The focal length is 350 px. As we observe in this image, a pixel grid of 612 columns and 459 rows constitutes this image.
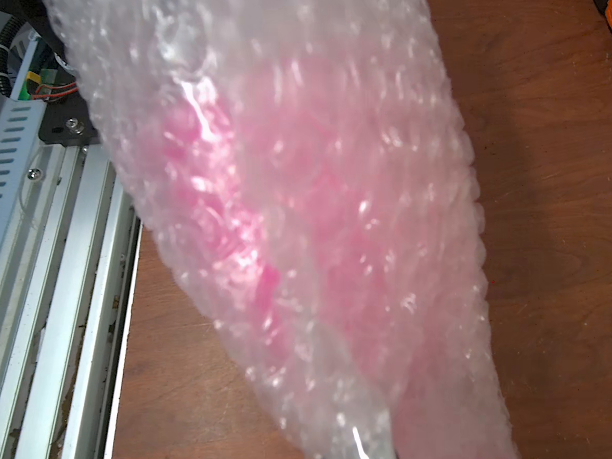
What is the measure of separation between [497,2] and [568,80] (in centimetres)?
10.8

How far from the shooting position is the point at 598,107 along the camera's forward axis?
0.879ft

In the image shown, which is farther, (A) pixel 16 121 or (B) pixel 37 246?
(A) pixel 16 121

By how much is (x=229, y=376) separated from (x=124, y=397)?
0.236ft

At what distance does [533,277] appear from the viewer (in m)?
0.232

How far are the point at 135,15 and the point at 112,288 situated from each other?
271 millimetres

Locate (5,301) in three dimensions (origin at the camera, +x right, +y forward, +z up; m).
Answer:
(-0.222, 0.304, -0.051)

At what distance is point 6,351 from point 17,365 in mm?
14

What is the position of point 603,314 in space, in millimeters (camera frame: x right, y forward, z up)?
(207, 213, -56)

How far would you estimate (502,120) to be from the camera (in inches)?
11.04

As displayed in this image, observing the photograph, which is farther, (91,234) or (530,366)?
(91,234)

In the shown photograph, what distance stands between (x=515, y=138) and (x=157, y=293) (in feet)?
1.013

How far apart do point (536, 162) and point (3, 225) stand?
440 mm

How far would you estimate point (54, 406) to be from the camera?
0.271 meters

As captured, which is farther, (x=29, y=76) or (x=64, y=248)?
(x=29, y=76)

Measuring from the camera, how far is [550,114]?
0.274m

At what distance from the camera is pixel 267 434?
0.233 meters

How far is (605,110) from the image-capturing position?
0.266 m

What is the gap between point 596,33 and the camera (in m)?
0.295

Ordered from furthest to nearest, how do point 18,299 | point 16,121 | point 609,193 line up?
point 16,121 → point 18,299 → point 609,193

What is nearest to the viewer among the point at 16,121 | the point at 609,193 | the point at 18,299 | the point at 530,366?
the point at 530,366

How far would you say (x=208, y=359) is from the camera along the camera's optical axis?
259 mm

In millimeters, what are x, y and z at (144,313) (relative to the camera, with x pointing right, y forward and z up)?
(-116, 280, -58)
